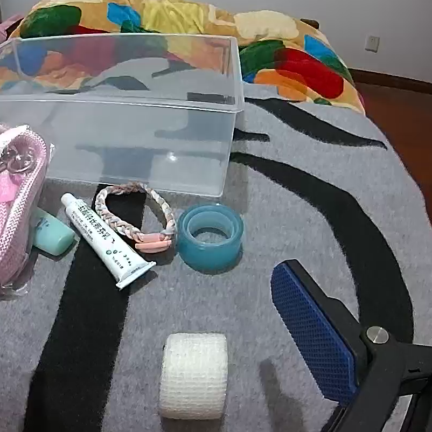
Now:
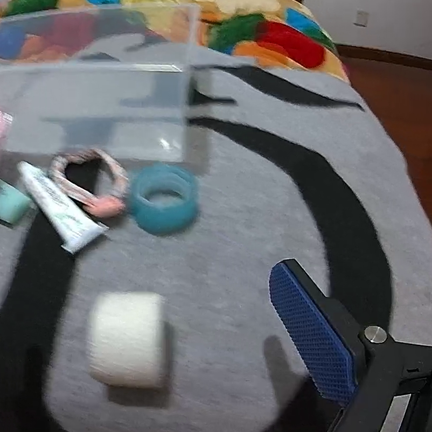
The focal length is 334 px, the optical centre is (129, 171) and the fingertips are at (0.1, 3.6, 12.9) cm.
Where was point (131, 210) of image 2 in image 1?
[177, 246]
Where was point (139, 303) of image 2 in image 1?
[204, 343]
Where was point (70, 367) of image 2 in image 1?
[126, 402]
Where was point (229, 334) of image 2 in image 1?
[271, 367]
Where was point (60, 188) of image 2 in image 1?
[106, 222]
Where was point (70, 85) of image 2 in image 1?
[107, 114]
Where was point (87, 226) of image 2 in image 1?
[135, 262]
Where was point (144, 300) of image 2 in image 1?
[209, 340]
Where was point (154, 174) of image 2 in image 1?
[200, 212]
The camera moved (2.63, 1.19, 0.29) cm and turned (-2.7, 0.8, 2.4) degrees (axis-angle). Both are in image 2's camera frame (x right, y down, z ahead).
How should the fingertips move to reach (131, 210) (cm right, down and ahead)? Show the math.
Match in image 1: (177, 246)
Lens distortion: small
With the camera's turn undone = (177, 246) rotated by (2.7, -0.8, -2.4) degrees = (175, 228)
Parallax in x = 175 - 131 = 44 px
Pixels from centre = 175 - 129 = 46 px
Depth = (focal length * move right - pixels from centre * move ahead) / parallax = (334 * 2.63 - 46 * 0.29) / 44 = (878.42 - 13.34) / 44 = 865.08 / 44 = 19.7 cm
Right of the camera = (x - centre x) * depth / focal length = (131 - 129) * 19.7 / 334 = 0.1 cm
Down from the camera = (y - centre y) * depth / focal length = (210 - 171) * 19.7 / 334 = 2.3 cm
Offset = (right, down, depth) - fingertips = (0.1, 2.3, 19.7) - (0.1, 3.6, 12.9) = (0.0, -1.3, 6.8) cm
Between the fingers? no
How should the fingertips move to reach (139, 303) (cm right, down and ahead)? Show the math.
Match in image 1: (204, 343)
Lens distortion: too large to triangulate
Depth by eye: about 11.2 cm
Right of the camera: about 0.4 cm
Down from the camera: about 4.7 cm
Offset = (right, down, depth) - fingertips = (0.4, 4.7, 11.2) - (0.1, 3.6, 12.9) = (0.3, 1.1, -1.7) cm
Between the fingers? yes
